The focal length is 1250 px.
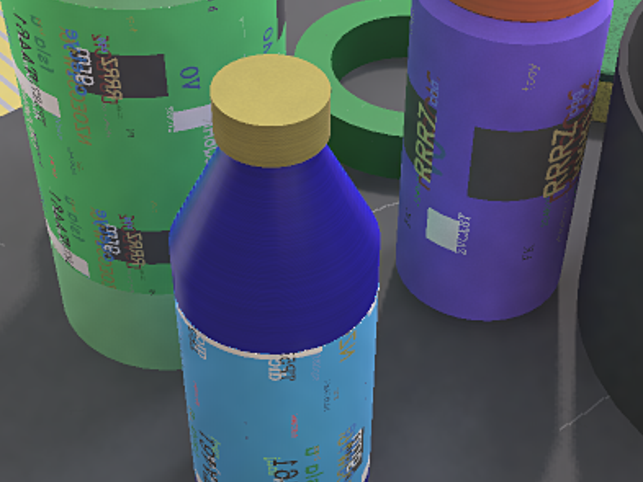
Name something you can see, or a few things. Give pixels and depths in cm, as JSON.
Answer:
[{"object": "bottle", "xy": [277, 314], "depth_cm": 32.9}, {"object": "jar", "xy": [499, 97], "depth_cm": 40.3}]

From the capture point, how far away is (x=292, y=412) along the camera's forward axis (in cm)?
35.7

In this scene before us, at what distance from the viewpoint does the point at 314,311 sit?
13.04 inches

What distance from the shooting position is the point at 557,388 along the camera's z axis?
45.9 cm

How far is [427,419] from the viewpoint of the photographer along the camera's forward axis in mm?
448

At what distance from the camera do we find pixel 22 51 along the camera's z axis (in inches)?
15.34

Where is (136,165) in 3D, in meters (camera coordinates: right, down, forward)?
(-0.058, -0.023, 0.398)

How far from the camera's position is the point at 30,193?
537 mm

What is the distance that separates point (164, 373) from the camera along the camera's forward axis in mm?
465

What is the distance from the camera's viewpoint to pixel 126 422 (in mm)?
448
